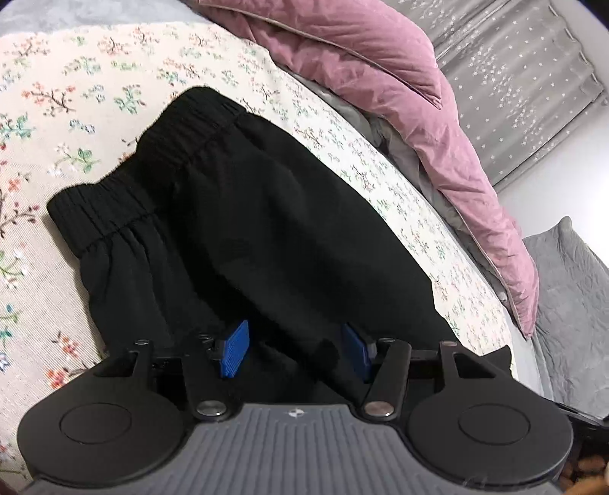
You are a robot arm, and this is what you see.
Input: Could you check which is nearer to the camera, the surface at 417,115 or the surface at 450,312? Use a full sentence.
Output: Out of the surface at 417,115 and the surface at 450,312, closest to the camera is the surface at 450,312.
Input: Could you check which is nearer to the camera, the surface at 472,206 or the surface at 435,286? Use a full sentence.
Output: Out of the surface at 472,206 and the surface at 435,286, closest to the camera is the surface at 435,286.
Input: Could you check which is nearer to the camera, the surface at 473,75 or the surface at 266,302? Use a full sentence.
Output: Out of the surface at 473,75 and the surface at 266,302, closest to the camera is the surface at 266,302.
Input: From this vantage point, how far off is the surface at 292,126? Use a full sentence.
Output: The estimated depth of the surface at 292,126 from the camera is 38.1 cm.
